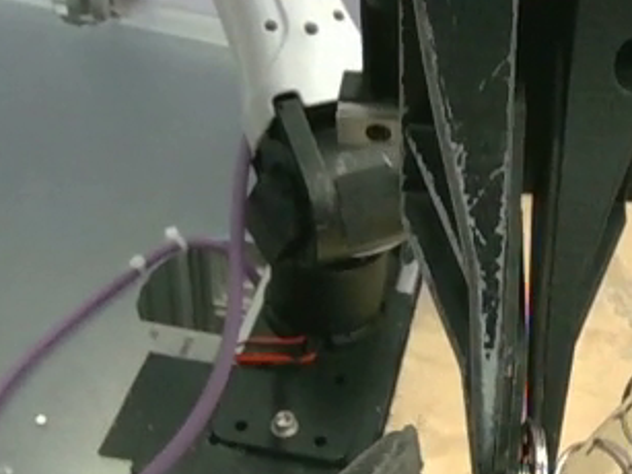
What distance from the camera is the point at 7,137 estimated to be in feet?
2.12

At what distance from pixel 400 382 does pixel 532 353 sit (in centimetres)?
35.3

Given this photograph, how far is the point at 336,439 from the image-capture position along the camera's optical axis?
1.522 ft

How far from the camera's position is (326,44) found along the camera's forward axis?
0.44 m

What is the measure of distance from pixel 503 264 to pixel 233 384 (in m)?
0.35

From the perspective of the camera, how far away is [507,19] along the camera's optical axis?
0.494 ft

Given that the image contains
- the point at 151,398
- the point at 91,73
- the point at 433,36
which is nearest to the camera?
the point at 433,36

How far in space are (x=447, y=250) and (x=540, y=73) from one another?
4.6 centimetres

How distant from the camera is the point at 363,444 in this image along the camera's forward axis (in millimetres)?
467

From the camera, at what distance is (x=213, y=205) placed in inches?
23.63

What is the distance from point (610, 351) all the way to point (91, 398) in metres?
0.29

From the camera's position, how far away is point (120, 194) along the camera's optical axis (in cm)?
60.5

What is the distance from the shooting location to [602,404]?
49.1 centimetres

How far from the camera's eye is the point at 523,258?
0.16 metres

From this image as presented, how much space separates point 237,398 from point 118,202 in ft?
0.58

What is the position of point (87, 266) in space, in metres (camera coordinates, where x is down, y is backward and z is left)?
(0.018, -0.558, 0.125)

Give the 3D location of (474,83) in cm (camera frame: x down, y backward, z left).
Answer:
(-2.7, -15.4, -2.7)

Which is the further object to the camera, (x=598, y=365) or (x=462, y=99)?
(x=598, y=365)

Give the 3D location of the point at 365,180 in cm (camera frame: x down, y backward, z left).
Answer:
(-2.6, -42.1, -2.4)

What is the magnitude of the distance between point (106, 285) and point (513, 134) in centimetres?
42.2

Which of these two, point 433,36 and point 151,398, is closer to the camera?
point 433,36

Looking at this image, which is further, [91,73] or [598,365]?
[91,73]

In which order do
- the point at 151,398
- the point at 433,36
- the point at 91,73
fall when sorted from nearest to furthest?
1. the point at 433,36
2. the point at 151,398
3. the point at 91,73
